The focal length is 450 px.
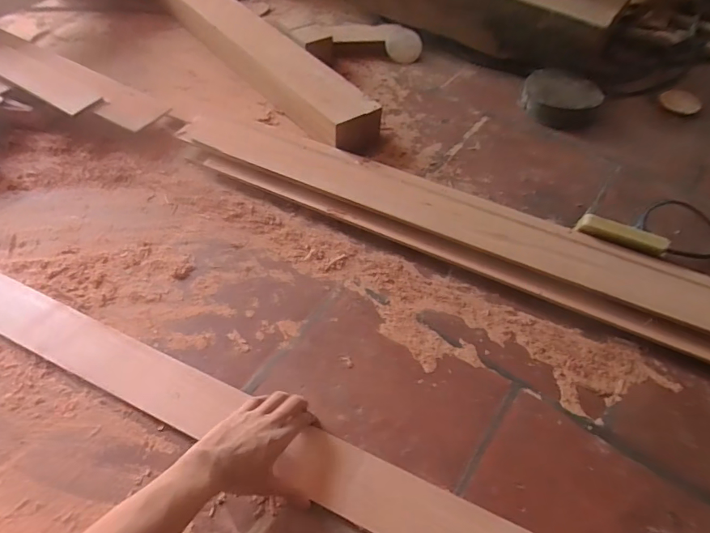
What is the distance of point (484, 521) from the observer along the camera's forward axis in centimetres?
53.8

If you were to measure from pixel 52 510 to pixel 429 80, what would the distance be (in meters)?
1.10

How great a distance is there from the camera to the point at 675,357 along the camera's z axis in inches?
26.33

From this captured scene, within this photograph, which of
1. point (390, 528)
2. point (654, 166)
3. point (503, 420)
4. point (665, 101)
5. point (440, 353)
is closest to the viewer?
point (390, 528)

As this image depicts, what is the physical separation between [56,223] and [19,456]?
0.42m

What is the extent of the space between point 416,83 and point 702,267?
71.9 cm

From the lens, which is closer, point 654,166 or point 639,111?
point 654,166

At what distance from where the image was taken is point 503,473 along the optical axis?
1.915 ft

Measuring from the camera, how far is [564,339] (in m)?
0.70

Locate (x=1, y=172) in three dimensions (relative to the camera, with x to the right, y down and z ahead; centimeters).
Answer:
(-69.3, -18.5, 88.3)

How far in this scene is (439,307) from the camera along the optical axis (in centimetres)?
73.3

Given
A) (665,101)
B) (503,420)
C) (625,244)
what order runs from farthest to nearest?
(665,101)
(625,244)
(503,420)

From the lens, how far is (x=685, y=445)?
0.62 m

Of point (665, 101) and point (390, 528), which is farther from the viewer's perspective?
point (665, 101)

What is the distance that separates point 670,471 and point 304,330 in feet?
1.85

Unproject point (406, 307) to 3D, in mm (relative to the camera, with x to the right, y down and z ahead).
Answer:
(84, 66, 731)

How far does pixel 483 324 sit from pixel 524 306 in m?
0.08

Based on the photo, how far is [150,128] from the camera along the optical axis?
950 mm

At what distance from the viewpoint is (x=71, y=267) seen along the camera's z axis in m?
0.77

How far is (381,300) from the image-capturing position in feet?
2.43

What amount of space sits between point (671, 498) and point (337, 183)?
680 mm

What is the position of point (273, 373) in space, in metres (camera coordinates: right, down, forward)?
(-0.120, 0.156, 0.662)

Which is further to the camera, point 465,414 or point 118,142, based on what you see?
point 118,142
